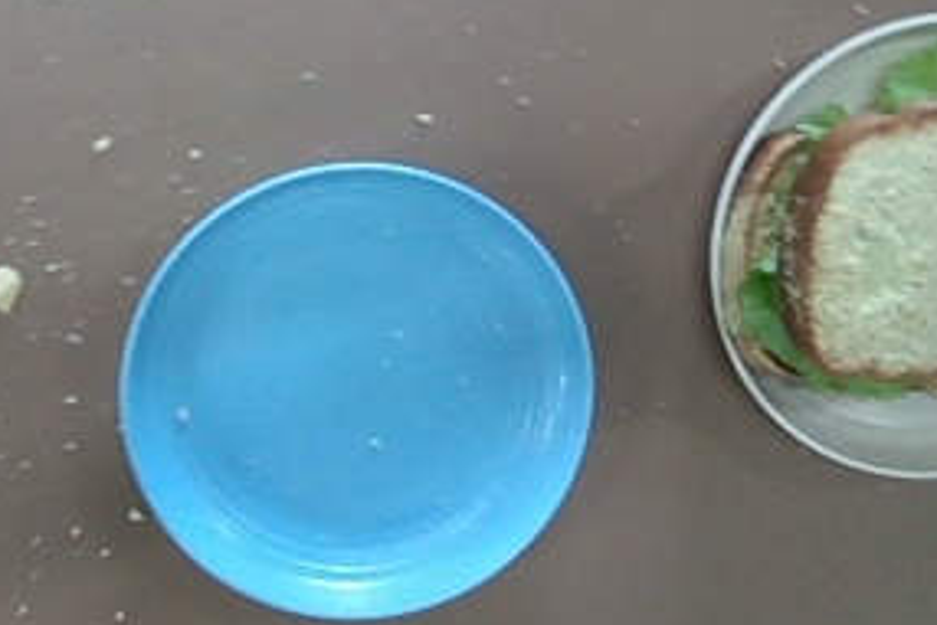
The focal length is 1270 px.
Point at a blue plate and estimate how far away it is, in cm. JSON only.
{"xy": [355, 381], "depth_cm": 54.7}
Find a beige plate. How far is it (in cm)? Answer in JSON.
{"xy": [922, 436], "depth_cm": 55.0}
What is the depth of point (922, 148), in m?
0.468
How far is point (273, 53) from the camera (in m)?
0.533
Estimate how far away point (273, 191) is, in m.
0.522
